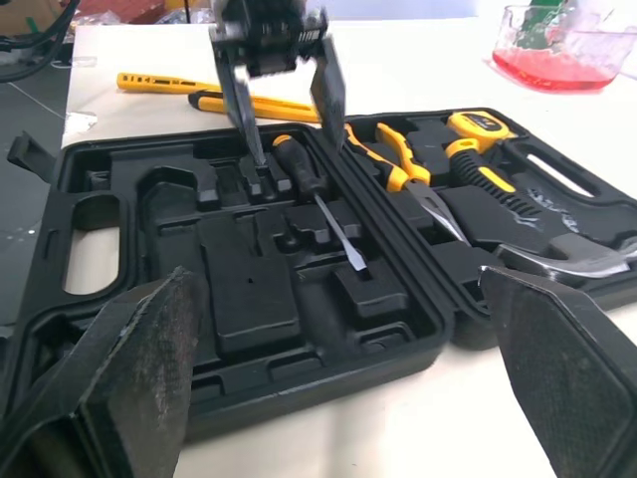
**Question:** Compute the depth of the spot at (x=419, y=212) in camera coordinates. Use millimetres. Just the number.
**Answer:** 251

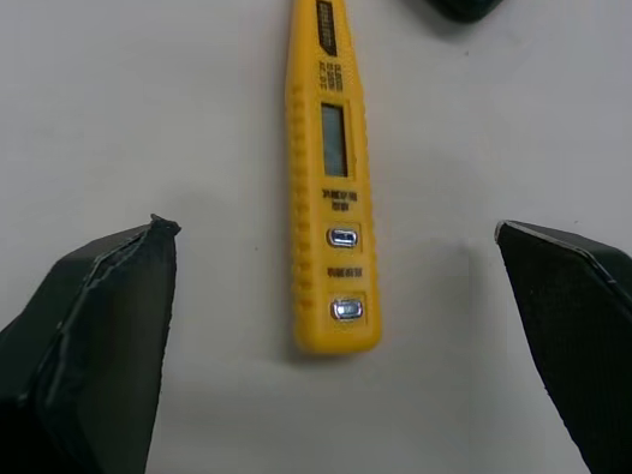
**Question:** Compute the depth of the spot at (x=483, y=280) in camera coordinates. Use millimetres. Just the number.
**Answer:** 110

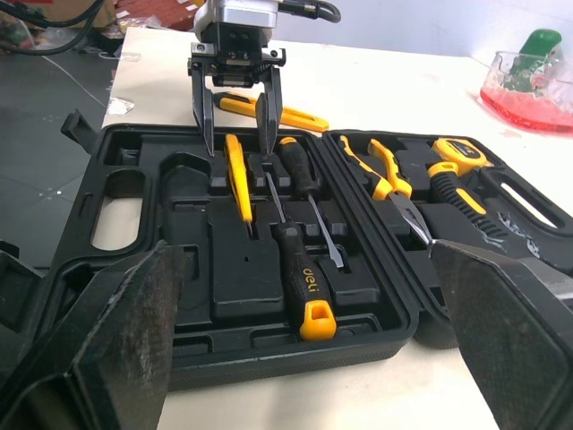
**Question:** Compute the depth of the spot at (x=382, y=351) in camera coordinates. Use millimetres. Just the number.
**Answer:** 180

